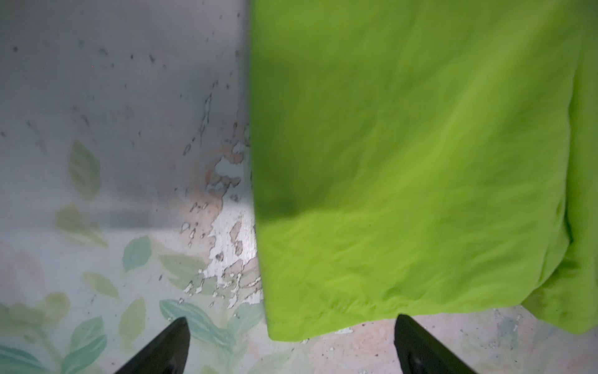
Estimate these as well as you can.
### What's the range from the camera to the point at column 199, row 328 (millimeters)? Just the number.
161

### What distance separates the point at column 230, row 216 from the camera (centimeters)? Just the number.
14.0

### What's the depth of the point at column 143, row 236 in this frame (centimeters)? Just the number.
13.6

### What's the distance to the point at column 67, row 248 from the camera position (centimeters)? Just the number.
13.1

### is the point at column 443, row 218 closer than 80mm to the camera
no

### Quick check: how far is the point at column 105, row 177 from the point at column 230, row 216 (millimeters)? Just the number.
74

